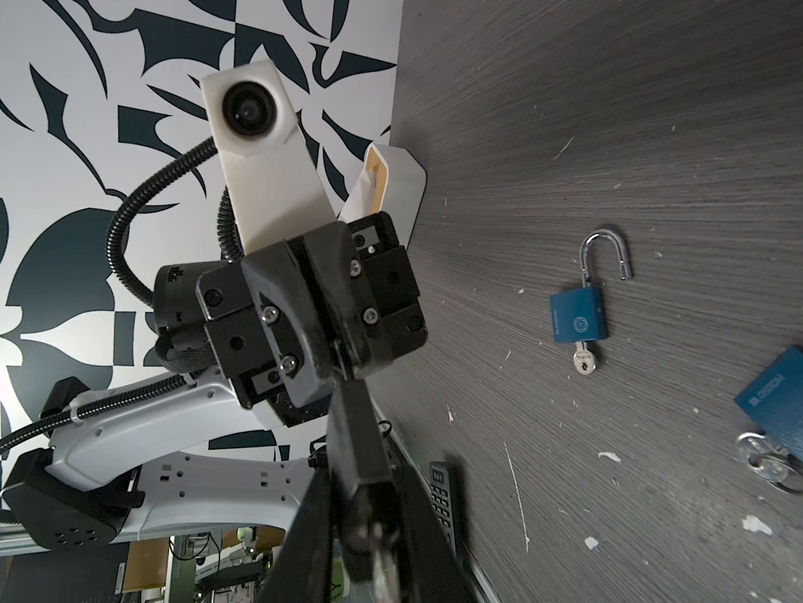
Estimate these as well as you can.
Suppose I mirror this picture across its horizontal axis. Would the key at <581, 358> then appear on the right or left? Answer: right
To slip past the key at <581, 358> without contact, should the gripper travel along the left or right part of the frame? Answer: left
